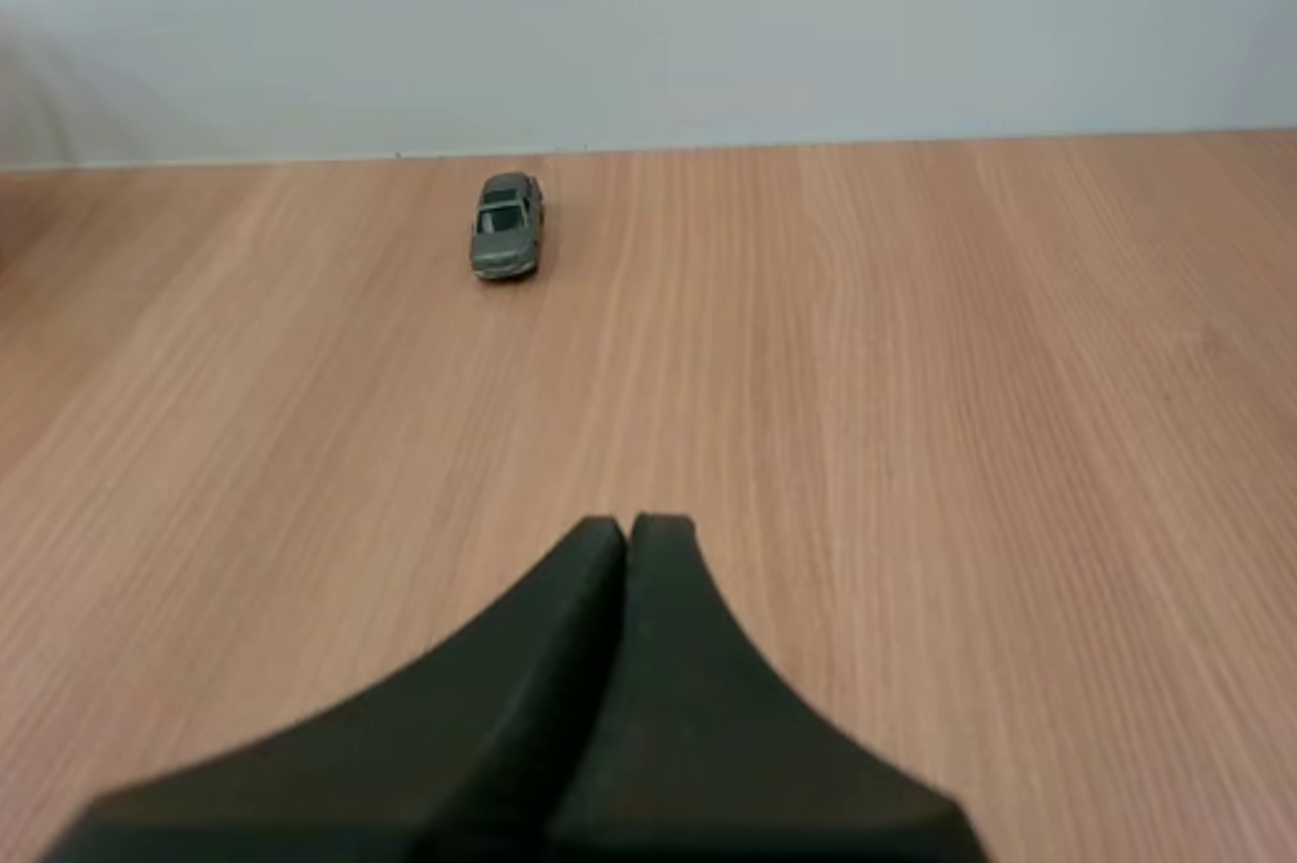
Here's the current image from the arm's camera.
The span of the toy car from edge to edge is 2.9 cm.
